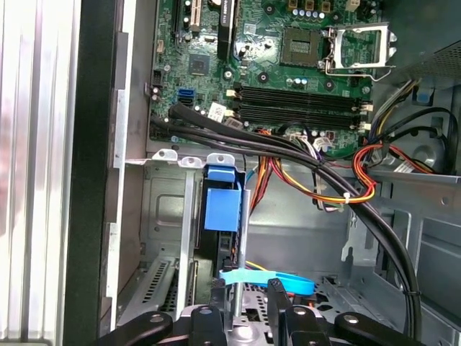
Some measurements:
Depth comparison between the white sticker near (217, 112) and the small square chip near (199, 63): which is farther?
the small square chip
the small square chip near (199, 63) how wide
2.2 cm
